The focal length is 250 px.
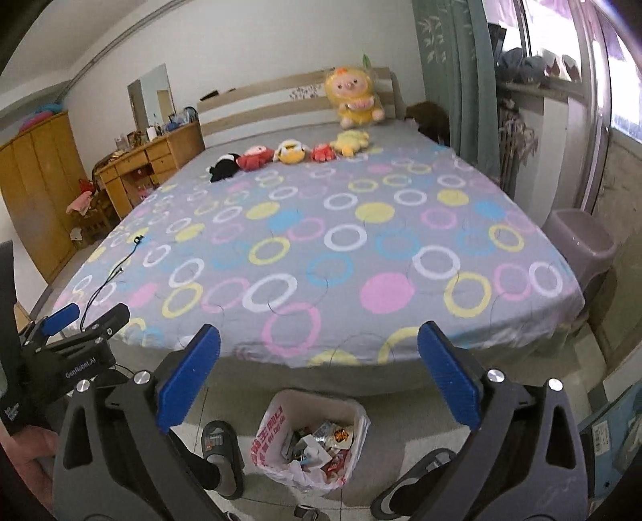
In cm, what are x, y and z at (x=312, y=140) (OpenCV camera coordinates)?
(-5.6, -76.1, 148.0)

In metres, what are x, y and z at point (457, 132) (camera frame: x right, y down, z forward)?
(0.825, -0.758, 1.191)

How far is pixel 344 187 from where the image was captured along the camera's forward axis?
829 millimetres

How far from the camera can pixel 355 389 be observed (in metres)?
0.459

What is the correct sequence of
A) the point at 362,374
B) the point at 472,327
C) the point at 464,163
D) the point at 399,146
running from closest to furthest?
the point at 472,327, the point at 362,374, the point at 464,163, the point at 399,146

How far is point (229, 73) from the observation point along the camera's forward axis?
1686 millimetres

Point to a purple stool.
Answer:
(582, 241)

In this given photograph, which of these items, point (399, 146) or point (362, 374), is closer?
point (362, 374)

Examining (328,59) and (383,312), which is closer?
(383,312)

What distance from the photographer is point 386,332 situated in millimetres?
378

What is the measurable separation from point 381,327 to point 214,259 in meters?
0.449

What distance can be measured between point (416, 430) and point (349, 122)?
182.0 centimetres

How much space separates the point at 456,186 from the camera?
72.3cm

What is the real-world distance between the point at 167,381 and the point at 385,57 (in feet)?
7.767

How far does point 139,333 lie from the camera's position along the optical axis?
43.2 centimetres

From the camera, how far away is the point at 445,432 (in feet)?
1.760

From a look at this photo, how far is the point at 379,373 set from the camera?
39.2 cm

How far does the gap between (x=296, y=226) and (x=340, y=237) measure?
0.446 ft
